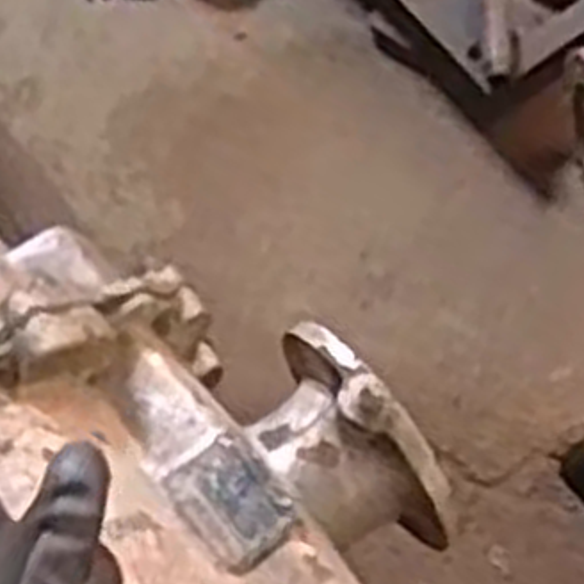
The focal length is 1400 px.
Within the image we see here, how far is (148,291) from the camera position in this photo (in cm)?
102.3

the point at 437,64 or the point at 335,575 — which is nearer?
the point at 335,575

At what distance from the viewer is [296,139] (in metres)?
1.67

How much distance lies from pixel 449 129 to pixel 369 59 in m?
0.13

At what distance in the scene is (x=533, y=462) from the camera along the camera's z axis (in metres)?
1.45

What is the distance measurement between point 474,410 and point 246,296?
0.918 ft

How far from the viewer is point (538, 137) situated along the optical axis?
1.60m

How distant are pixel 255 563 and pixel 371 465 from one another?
0.402 ft

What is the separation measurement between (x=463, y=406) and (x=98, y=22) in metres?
0.65

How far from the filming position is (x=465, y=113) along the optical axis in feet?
5.43

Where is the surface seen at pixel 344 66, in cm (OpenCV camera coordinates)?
(6.3, -26.5, 168.8)

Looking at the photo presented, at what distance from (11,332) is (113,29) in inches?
33.56

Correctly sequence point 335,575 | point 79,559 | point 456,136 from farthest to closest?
point 456,136 > point 335,575 > point 79,559

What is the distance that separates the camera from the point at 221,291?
155.8 centimetres

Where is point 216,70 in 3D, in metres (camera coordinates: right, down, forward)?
(-0.089, -0.262, 1.707)

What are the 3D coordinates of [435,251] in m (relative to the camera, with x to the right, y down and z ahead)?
(0.163, -0.045, 1.591)

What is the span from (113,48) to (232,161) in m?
0.20

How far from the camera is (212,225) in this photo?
1607mm

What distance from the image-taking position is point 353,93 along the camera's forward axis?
167.8cm

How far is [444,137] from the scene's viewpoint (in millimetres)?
1647

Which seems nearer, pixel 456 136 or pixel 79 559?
pixel 79 559

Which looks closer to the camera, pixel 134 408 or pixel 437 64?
pixel 134 408

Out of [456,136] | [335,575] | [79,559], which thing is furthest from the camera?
[456,136]
